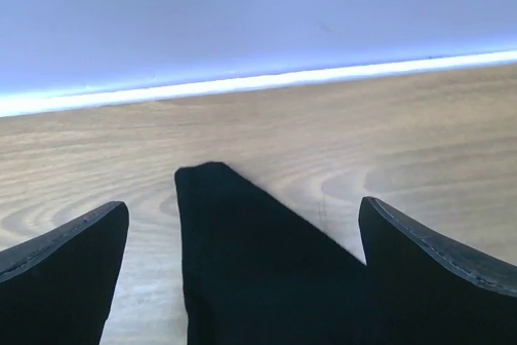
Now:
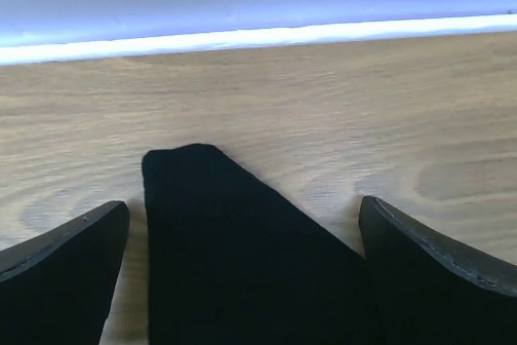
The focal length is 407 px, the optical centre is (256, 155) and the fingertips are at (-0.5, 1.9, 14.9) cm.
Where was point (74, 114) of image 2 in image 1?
[124, 142]
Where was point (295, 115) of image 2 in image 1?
[279, 137]
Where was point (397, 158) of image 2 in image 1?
[350, 165]
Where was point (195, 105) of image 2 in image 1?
[208, 132]
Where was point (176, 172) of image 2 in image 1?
[197, 181]
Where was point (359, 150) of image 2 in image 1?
[323, 160]
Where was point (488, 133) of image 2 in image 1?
[414, 145]
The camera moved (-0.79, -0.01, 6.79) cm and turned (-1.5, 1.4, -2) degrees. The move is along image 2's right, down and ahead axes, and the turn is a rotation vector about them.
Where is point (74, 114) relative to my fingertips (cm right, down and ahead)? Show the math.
Match in image 1: (124, 142)
Lens distortion: small
Without the rotation = (124, 142) rotated by (1.5, -1.4, 2) degrees = (113, 126)
Shift in x = 113 - 74 = 39 px
Pixels from centre = 113 - 256 = -143 px
Depth = (focal length × move right - pixels from centre × move ahead) / shift = (407 × (-0.79) - (-143) × 6.79) / 39 = (-321.53 - (-970.97)) / 39 = 649.44 / 39 = 16.7 cm
Right of the camera = (x - centre x) × depth / focal length = (74 - 256) × 16.7 / 407 = -7.5 cm
Down from the camera = (y - centre y) × depth / focal length = (114 - 155) × 16.7 / 407 = -1.7 cm
Offset = (right, down, depth) - fingertips = (-7.5, -1.7, 16.7) - (-0.5, 1.9, 14.9) = (-7.0, -3.6, 1.8) cm
Between the fingers? no
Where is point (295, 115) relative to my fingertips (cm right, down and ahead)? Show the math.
Match in image 1: (279, 137)
Lens distortion: small
Without the rotation = (279, 137) rotated by (1.5, -1.4, 2) degrees = (270, 127)
Shift in x = 270 - 295 = -25 px
Pixels from centre = 270 - 256 = 14 px
Depth = (focal length × move right - pixels from centre × move ahead) / shift = (407 × (-0.79) - 14 × 6.79) / (-25) = (-321.53 - 95.06) / (-25) = -416.59 / (-25) = 16.7 cm
Right of the camera = (x - centre x) × depth / focal length = (295 - 256) × 16.7 / 407 = 1.6 cm
Down from the camera = (y - centre y) × depth / focal length = (115 - 155) × 16.7 / 407 = -1.6 cm
Offset = (right, down, depth) - fingertips = (1.6, -1.6, 16.7) - (-0.5, 1.9, 14.9) = (2.1, -3.5, 1.8) cm
Between the fingers? no
